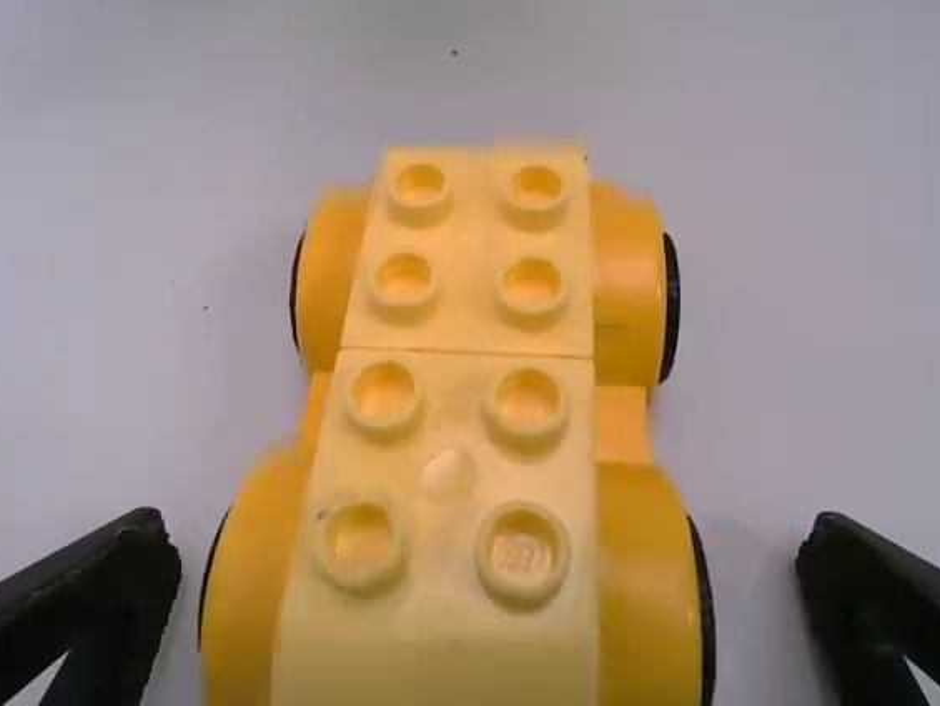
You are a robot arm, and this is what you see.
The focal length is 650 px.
How far would the fingers have to move in a straight line to touch the pale yellow block near (443, 588)? Reply in plain English. The distance separating the pale yellow block near (443, 588) from the fingertips is 3.1 centimeters.
